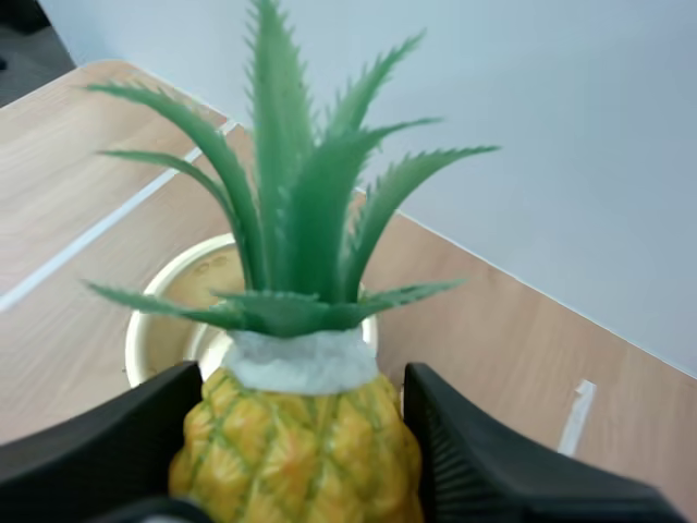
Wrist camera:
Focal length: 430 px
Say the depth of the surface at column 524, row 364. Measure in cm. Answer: 36.0 centimetres
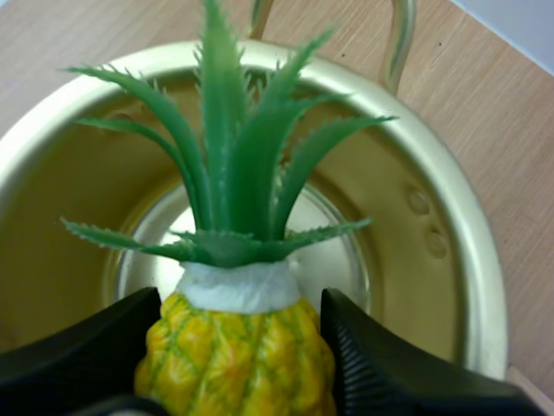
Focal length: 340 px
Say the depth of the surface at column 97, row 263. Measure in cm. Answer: 14.8 centimetres
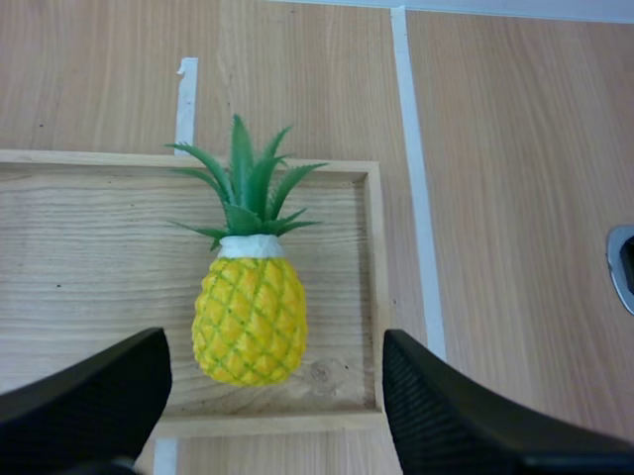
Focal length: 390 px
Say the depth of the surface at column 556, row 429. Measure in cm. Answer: 6.0 centimetres
